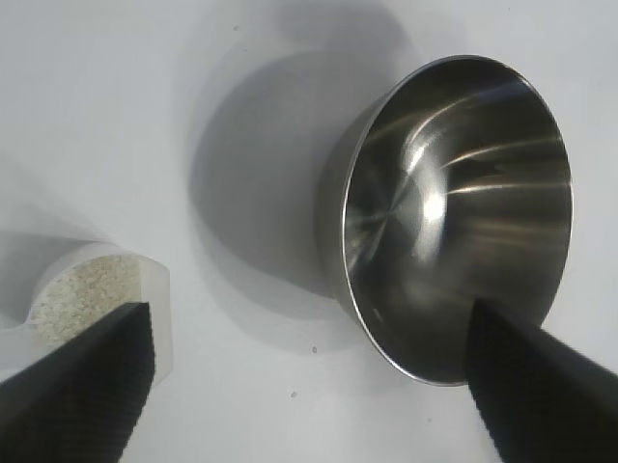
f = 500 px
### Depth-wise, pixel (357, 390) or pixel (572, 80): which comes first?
Pixel (357, 390)

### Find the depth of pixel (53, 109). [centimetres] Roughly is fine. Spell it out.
Twenty-nine centimetres

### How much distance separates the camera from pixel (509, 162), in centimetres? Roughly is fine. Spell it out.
Thirty-seven centimetres

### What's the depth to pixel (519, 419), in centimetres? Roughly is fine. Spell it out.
Ten centimetres

